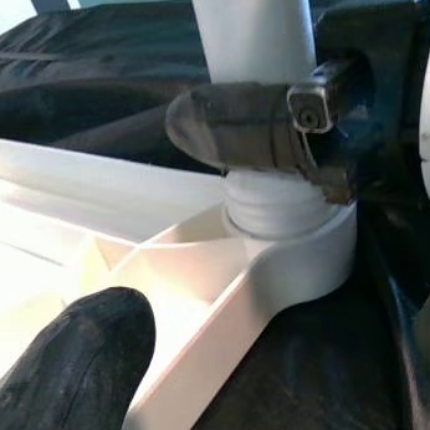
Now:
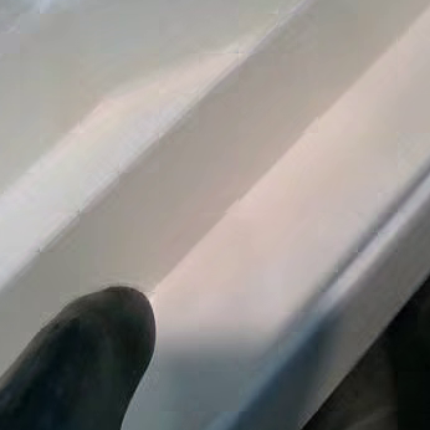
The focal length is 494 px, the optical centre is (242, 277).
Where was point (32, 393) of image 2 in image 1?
on the gripper
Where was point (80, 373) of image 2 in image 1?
on the gripper
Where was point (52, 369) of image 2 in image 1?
on the gripper
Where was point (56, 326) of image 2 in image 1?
on the gripper
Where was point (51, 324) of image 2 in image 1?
on the gripper
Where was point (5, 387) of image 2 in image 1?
on the gripper
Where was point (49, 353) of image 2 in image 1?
on the gripper
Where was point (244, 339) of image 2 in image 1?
out of view
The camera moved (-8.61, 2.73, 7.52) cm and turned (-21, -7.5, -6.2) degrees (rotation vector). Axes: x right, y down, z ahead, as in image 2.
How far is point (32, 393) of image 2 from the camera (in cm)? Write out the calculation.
Same point in image 1: it moves with the camera, so can't triangulate
Depth ≈ 6.3 cm
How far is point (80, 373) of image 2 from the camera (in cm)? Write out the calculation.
Same point in image 1: it moves with the camera, so can't triangulate
Depth ≈ 7.1 cm
